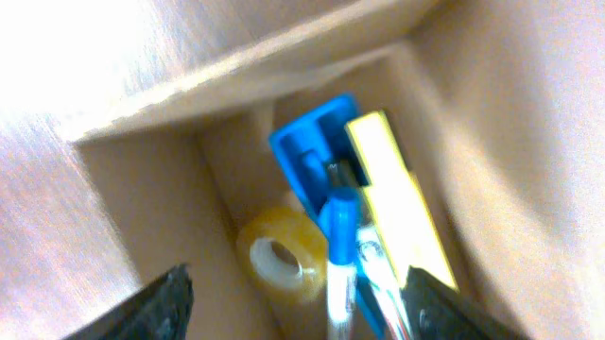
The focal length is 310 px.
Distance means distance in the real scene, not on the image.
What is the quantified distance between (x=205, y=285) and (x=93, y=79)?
15.2cm

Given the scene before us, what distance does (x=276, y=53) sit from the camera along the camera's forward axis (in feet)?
0.306

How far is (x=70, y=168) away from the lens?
207 mm

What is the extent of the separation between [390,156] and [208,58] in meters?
0.126

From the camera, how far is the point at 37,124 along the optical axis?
0.203 meters

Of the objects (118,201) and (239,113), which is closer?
(118,201)

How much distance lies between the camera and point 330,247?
0.515 feet

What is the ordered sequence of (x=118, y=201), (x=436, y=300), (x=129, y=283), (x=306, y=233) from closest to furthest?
(x=436, y=300) < (x=118, y=201) < (x=306, y=233) < (x=129, y=283)

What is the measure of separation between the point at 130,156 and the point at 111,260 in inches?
5.15

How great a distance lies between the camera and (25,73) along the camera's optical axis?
199mm

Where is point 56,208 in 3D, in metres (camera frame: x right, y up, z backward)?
(-0.170, -0.027, -0.211)

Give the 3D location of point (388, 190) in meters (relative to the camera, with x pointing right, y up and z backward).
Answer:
(0.044, -0.011, -0.154)

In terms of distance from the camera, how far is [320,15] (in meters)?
0.183

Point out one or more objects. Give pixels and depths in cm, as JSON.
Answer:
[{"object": "container", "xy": [162, 208], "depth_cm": 13.4}]

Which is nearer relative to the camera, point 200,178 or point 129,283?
point 200,178

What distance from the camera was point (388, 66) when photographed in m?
0.185

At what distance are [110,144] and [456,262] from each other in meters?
0.202

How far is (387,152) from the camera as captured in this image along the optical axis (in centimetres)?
15.2
